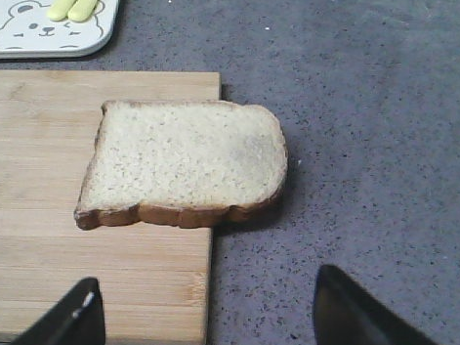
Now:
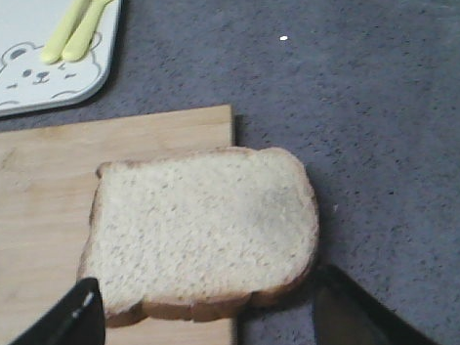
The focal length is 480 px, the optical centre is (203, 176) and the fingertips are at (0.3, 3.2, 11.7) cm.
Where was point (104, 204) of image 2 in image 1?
[108, 132]
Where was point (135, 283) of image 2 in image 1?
[134, 191]
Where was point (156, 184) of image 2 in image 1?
[155, 121]
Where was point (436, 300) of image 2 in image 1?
[371, 234]
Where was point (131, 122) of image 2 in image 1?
[130, 75]
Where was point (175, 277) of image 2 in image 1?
[168, 189]
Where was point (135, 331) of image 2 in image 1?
[129, 230]
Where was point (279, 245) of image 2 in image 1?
[254, 175]
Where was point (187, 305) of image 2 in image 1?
[177, 209]
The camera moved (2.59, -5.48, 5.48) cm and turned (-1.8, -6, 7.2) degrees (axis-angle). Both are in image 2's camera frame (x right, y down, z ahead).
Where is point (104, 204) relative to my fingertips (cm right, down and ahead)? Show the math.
Match in image 1: (108, 132)
Lens distortion: small
Corrected for the turn = (108, 132) rotated by (1.8, 6, -7.2) degrees = (153, 127)
Shift in y = 127 - 204 = -77 px
Pixels from centre = 127 - 176 = -49 px
Depth = (focal length × move down - pixels from centre × move ahead) / shift = (480 × (-5.48) - (-49) × 5.48) / (-77) = (-2630.4 - (-268.52)) / (-77) = -2361.88 / (-77) = 30.7 cm
Right of the camera = (x - centre x) × depth / focal length = (104 - 203) × 30.7 / 480 = -6.3 cm
Down from the camera = (y - centre y) × depth / focal length = (204 - 176) × 30.7 / 480 = 1.8 cm
From the fingertips = (right, down, depth) - fingertips = (-6.3, 1.8, 30.7) - (0.3, 3.2, 11.7) = (-6.6, -1.4, 19.0) cm
Between the fingers? no
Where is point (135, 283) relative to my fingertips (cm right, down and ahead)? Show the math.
Match in image 1: (134, 191)
Lens distortion: small
Corrected for the turn = (134, 191) rotated by (1.8, 6, -7.2) degrees = (186, 181)
Shift in y = 181 - 283 = -102 px
Pixels from centre = 181 - 176 = 5 px
Depth = (focal length × move down - pixels from centre × move ahead) / shift = (480 × (-5.48) - 5 × 5.48) / (-102) = (-2630.4 - 27.4) / (-102) = -2657.8 / (-102) = 26.1 cm
Right of the camera = (x - centre x) × depth / focal length = (135 - 203) × 26.1 / 480 = -3.7 cm
Down from the camera = (y - centre y) × depth / focal length = (283 - 176) × 26.1 / 480 = 5.8 cm
From the fingertips = (right, down, depth) - fingertips = (-3.7, 5.8, 26.1) - (0.3, 3.2, 11.7) = (-4.0, 2.6, 14.4) cm
Between the fingers? no
